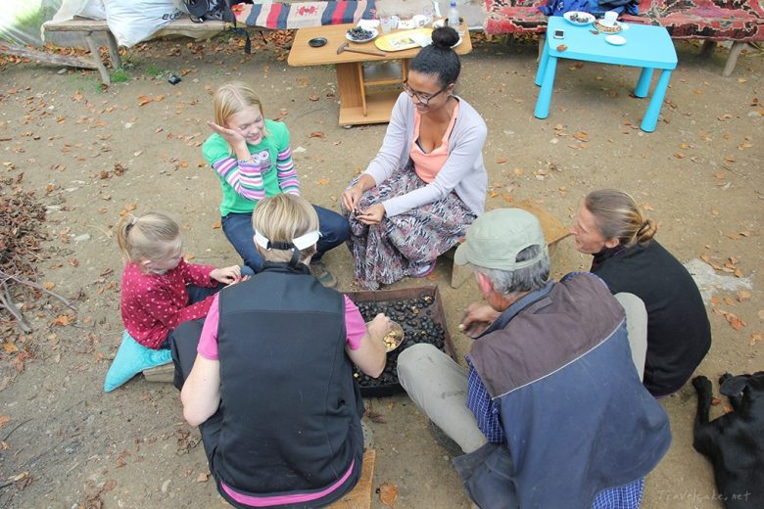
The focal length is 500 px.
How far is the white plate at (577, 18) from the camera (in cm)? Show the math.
Endpoints: (563, 16), (595, 21)
True span: about 39.1 cm
Span in pixels = sqrt((595 - 563)^2 + (21 - 16)^2) = 32 px
Distance = focal length * true span / span in pixels = 500 * 39.1 / 32 = 610.9 cm
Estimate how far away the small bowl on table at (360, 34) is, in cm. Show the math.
Endpoints: (346, 32), (376, 38)
True span: about 34.9 cm
Span in pixels = sqrt((376 - 346)^2 + (38 - 32)^2) = 31 px
Distance = focal length * true span / span in pixels = 500 * 34.9 / 31 = 562.9 cm
